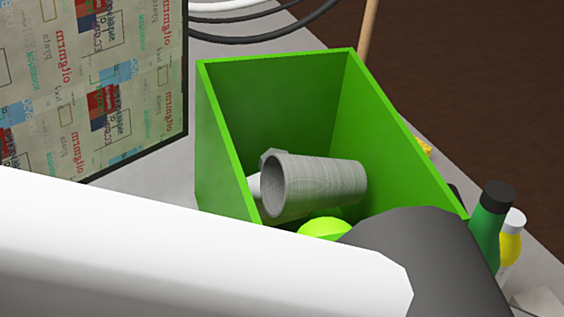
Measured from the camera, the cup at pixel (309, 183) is 71 cm away.
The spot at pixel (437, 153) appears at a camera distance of 101 cm.
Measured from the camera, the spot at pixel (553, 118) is 266 cm away.
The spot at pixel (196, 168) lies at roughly 84 cm from the camera.
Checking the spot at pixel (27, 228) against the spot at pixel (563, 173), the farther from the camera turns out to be the spot at pixel (563, 173).
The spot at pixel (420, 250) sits 35 cm from the camera.
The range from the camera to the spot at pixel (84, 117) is 64 cm.
